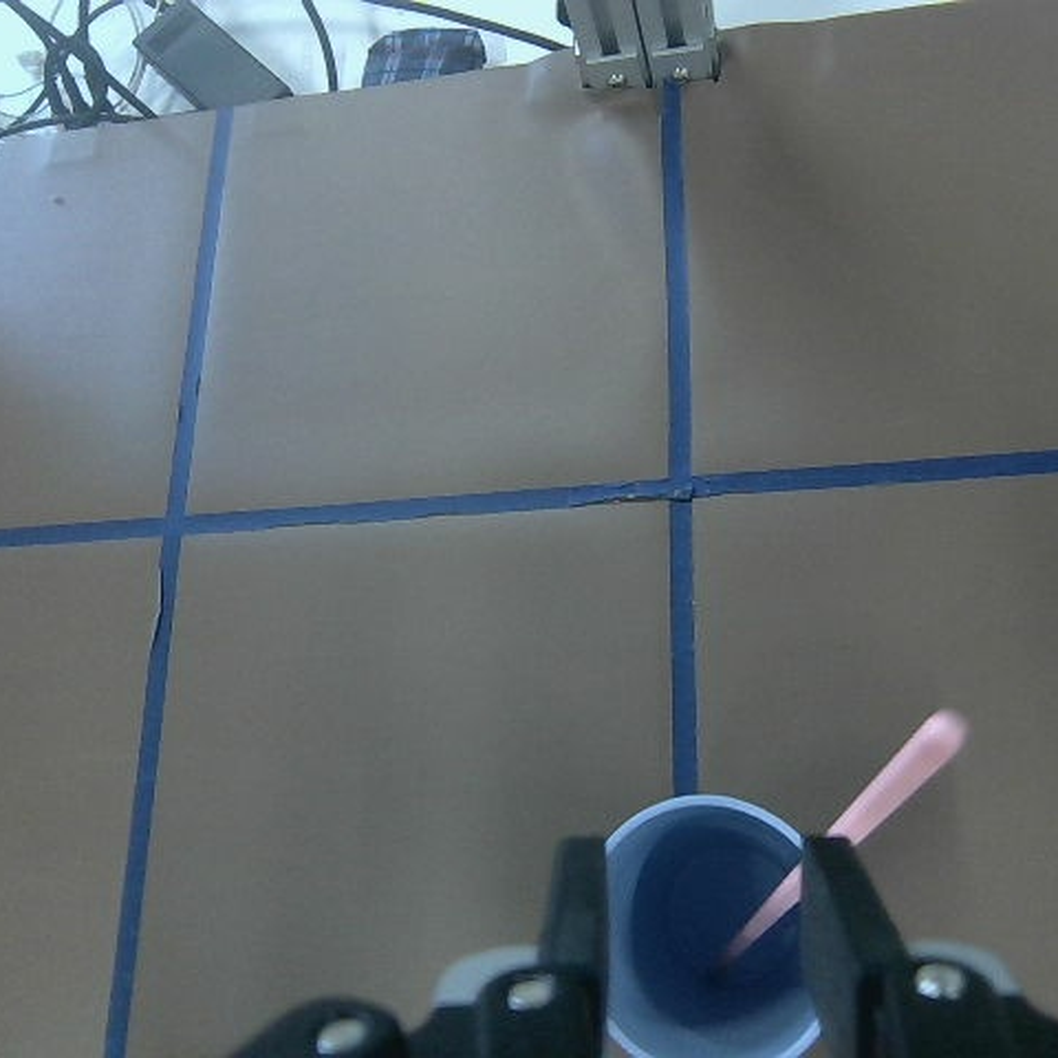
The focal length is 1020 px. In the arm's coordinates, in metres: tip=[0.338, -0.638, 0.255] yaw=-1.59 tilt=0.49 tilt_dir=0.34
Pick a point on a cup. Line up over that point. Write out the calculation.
Cup: at (693, 860)
Going straight down, the gripper lands at: (774, 910)
Error right in the picture ≈ -0.033 m
Error up in the picture ≈ 0.018 m
Picture right, in the arm's axes = (cos(yaw), sin(yaw)) = (cos(-1.59), sin(-1.59)) = (-0.019, -1.000)
Picture up, in the arm's axes = (-sin(yaw), cos(yaw)) = (1.000, -0.019)
Move = error right × picture right + error up × picture up = -0.033 × (-0.019, -1.000) + 0.018 × (1.000, -0.019) = (0.019, 0.033) m
Goal = tip + move = (0.338, -0.638) + (0.019, 0.033) = (0.357, -0.605) m
Distance to move = √(0.019² + 0.033²) = 0.038 m
Lined up already (within 0.02 m)? 0.038 ≥ 0.02, so no
